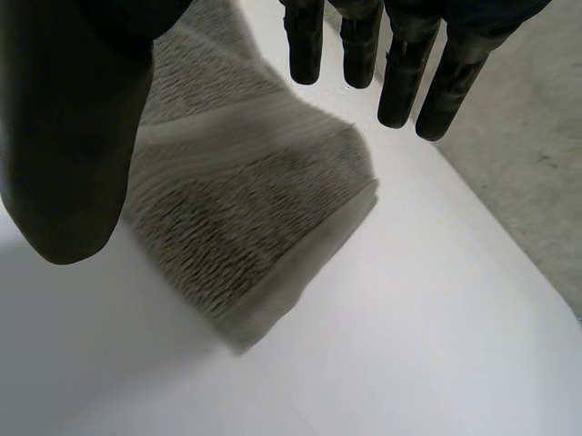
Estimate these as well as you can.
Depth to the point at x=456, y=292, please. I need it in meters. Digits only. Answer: 0.31
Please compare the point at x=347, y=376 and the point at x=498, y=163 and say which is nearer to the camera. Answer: point at x=347, y=376
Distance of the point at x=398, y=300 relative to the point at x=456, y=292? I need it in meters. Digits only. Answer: 0.10
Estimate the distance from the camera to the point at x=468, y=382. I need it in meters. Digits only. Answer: 0.25
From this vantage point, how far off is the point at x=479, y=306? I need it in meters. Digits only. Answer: 0.33
